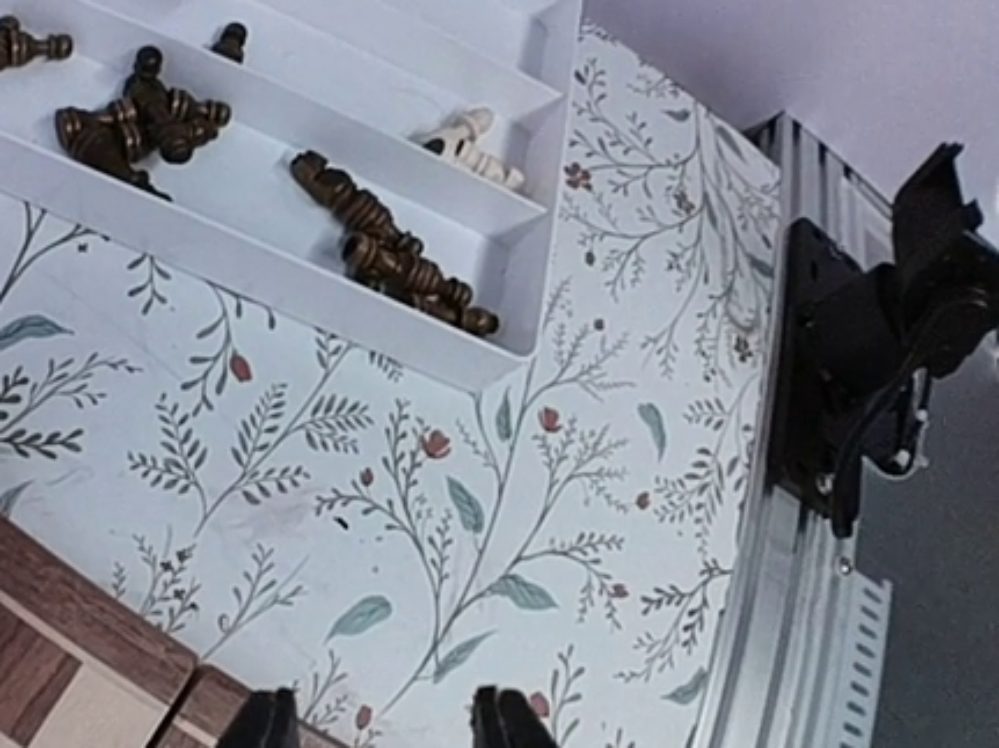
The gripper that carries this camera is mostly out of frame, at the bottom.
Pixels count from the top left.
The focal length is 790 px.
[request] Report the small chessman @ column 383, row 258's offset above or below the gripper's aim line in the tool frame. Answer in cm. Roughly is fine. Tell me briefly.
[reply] Shift 2 cm down.
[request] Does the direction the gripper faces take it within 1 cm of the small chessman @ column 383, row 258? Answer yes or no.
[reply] no
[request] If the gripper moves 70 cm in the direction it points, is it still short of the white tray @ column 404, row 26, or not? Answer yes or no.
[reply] no
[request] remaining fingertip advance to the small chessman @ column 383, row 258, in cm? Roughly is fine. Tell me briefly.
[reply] 22 cm forward.
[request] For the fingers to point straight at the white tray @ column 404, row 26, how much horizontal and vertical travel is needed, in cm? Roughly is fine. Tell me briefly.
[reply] 1 cm right and 6 cm up, roughly.
